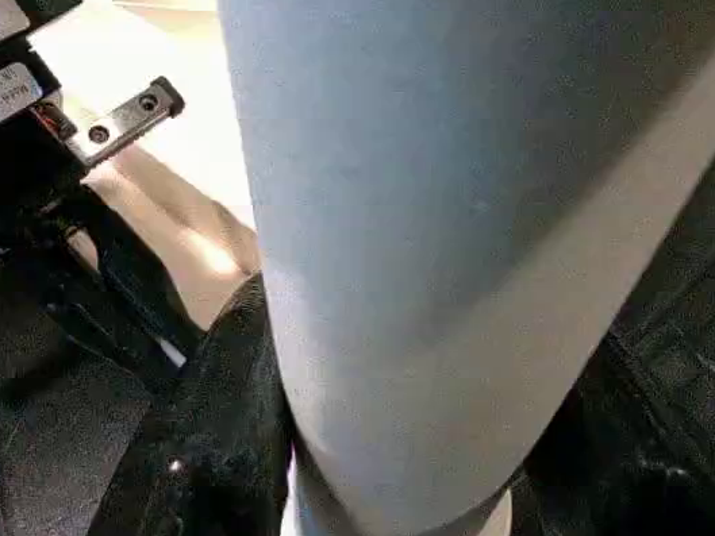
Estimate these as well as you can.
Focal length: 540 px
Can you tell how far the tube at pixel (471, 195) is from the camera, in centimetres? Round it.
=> Approximately 5 cm.
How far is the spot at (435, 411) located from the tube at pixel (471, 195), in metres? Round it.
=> About 0.03 m.
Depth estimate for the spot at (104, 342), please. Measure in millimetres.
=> Close to 215 mm.
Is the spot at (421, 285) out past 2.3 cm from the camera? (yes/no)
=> yes
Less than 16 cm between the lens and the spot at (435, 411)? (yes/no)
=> yes
